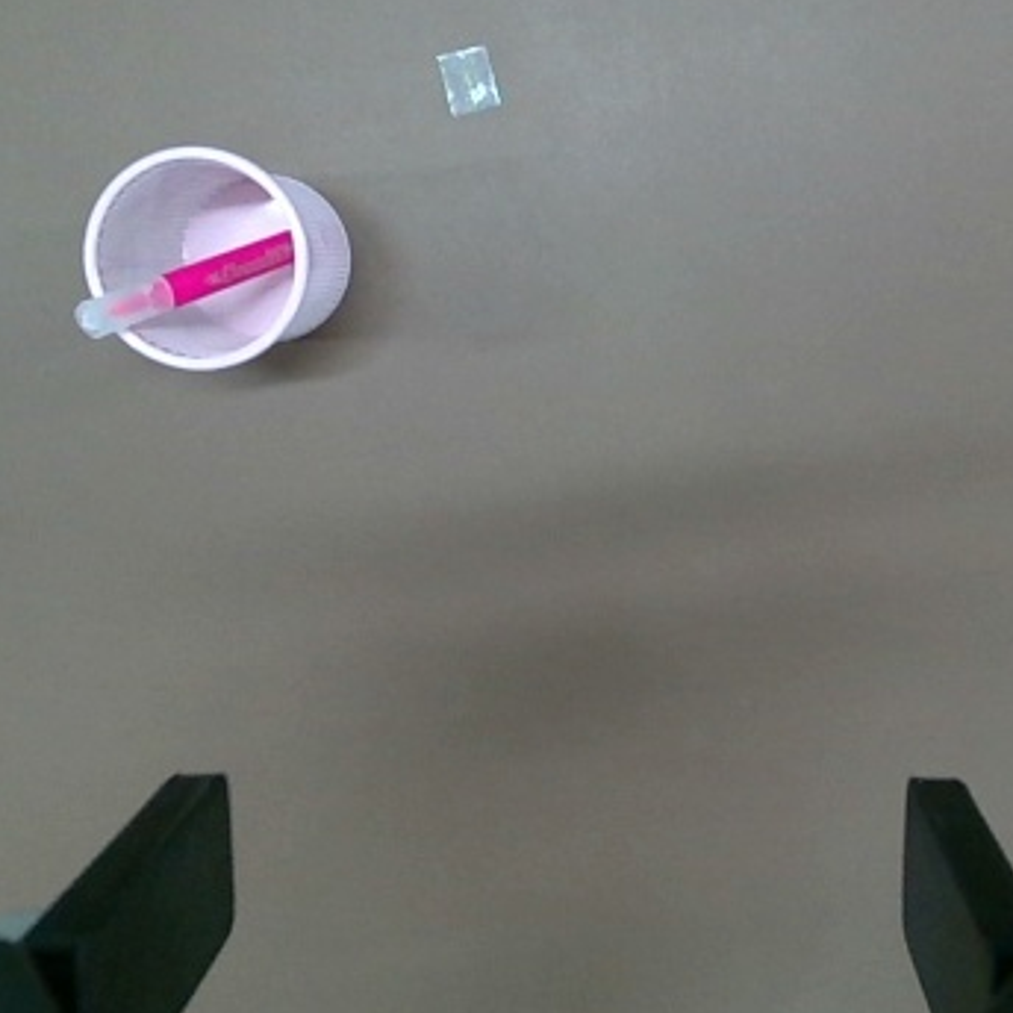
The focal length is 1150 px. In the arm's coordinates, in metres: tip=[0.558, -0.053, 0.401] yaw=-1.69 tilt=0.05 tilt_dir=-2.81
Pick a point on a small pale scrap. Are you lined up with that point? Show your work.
Small pale scrap: at (469, 80)
Where the gripper would land: (608, 390)
Offset right in the picture ≈ -0.063 m
Offset up in the picture ≈ 0.152 m
Picture right, in the arm's axes = (cos(yaw), sin(yaw)) = (cos(-1.69), sin(-1.69)) = (-0.119, -0.993)
Picture up, in the arm's axes = (-sin(yaw), cos(yaw)) = (0.993, -0.119)
Move = offset right · picture right + offset up · picture up = -0.063 · (-0.119, -0.993) + 0.152 · (0.993, -0.119) = (0.158, 0.044) m
Goal = tip + move = (0.558, -0.053) + (0.158, 0.044) = (0.716, -0.009) m
Distance to move = √(0.158² + 0.044²) = 0.164 m
Lined up (within 0.02 m)? 0.164 ≥ 0.02, so no
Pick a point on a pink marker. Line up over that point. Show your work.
Pink marker: at (195, 284)
Where the gripper would land: (608, 390)
Offset right in the picture ≈ -0.172 m
Offset up in the picture ≈ 0.060 m
Picture right, in the arm's axes = (cos(yaw), sin(yaw)) = (cos(-1.69), sin(-1.69)) = (-0.119, -0.993)
Picture up, in the arm's axes = (-sin(yaw), cos(yaw)) = (0.993, -0.119)
Move = offset right · picture right + offset up · picture up = -0.172 · (-0.119, -0.993) + 0.060 · (0.993, -0.119) = (0.080, 0.164) m
Goal = tip + move = (0.558, -0.053) + (0.080, 0.164) = (0.638, 0.111) m
Distance to move = √(0.080² + 0.164²) = 0.182 m
Already lined up (within 0.02 m)? 0.182 ≥ 0.02, so no
